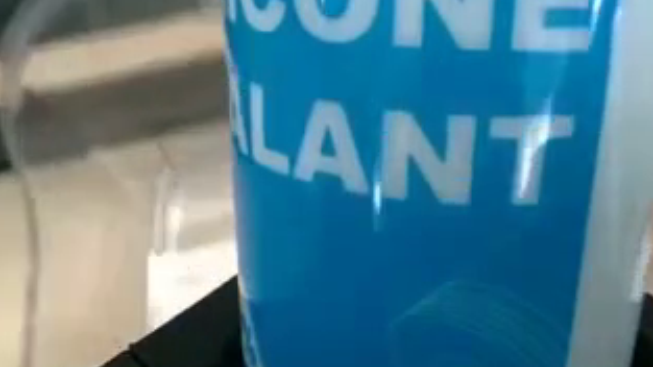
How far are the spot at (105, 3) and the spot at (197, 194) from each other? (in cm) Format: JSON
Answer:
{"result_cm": 8.9}
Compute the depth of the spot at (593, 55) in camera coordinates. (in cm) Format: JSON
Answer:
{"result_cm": 5.4}
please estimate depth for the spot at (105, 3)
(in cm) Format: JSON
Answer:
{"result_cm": 27.9}
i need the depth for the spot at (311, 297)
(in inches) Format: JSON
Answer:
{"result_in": 2.5}
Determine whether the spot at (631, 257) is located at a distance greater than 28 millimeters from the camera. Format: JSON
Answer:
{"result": true}
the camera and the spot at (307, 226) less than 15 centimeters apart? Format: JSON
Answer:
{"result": true}
